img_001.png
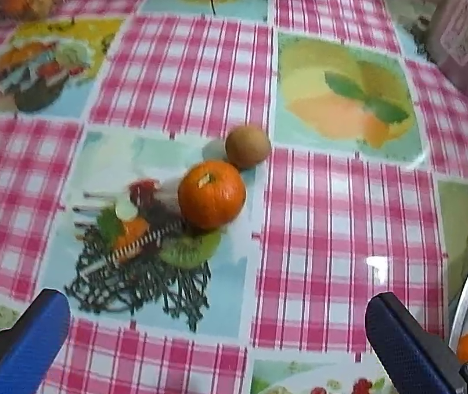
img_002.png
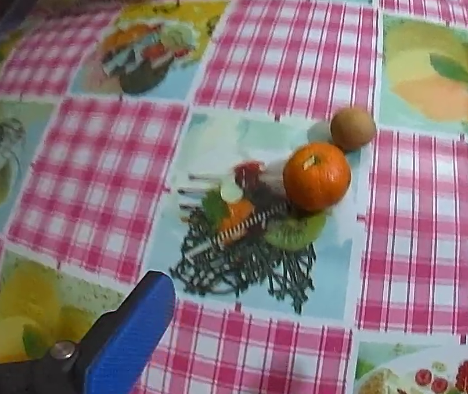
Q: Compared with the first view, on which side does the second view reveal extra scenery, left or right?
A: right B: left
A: B
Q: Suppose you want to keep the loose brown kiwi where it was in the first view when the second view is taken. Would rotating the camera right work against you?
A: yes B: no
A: B
